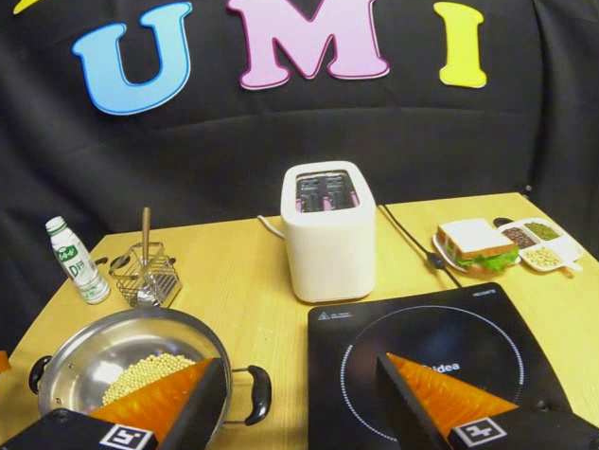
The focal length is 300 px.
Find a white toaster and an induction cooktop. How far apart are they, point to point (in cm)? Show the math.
White toaster: pixel (326, 207), depth ≈ 40.0 cm
Induction cooktop: pixel (457, 330), depth ≈ 30.3 cm
Difference in the image plane ≈ 22.4 cm
Depth difference = 40.0 - 30.3 = 9.7 cm
Straight-line distance = sqrt(difference in the image plane^2 + depth difference^2) = sqrt(22.4^2 + 9.7^2) = 24.4 cm
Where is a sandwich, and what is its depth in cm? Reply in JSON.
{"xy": [478, 247], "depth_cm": 42.6}
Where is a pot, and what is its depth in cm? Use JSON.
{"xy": [141, 333], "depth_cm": 35.8}
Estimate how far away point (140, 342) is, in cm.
35.3
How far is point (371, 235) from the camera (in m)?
0.389
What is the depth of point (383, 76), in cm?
63.9
